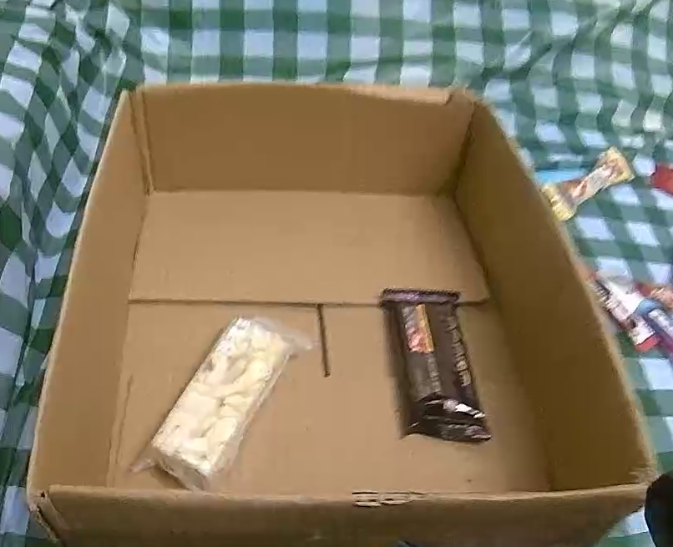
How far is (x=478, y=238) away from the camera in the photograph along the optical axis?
0.493m

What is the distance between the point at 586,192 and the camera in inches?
23.63

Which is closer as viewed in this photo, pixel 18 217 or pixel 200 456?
pixel 200 456

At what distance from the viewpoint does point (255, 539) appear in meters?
0.240

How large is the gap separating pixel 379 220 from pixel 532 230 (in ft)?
0.488

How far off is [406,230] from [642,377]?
8.94 inches

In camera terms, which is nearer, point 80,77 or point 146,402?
point 146,402

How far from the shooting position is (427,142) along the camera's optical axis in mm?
508

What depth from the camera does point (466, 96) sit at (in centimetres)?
48.3

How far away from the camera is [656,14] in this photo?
2.350ft

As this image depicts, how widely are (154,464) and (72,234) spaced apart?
0.273m

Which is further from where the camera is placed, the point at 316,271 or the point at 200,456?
the point at 316,271

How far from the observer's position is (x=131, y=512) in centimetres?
22.0

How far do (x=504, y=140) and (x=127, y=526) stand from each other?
365 millimetres

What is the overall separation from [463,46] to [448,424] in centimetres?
49.3

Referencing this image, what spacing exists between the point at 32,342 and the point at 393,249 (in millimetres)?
285

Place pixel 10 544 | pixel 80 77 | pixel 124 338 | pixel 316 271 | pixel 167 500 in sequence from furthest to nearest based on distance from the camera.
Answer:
pixel 80 77, pixel 316 271, pixel 124 338, pixel 10 544, pixel 167 500

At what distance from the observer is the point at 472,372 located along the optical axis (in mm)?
390

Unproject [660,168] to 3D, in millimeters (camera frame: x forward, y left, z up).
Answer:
(676, -397, 141)

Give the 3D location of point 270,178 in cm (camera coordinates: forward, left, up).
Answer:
(52.3, 5.3, 8.1)

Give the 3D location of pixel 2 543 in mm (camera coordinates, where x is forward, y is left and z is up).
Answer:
(309, 198, -160)

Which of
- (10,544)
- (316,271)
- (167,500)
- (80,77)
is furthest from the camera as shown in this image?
(80,77)

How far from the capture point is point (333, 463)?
350mm
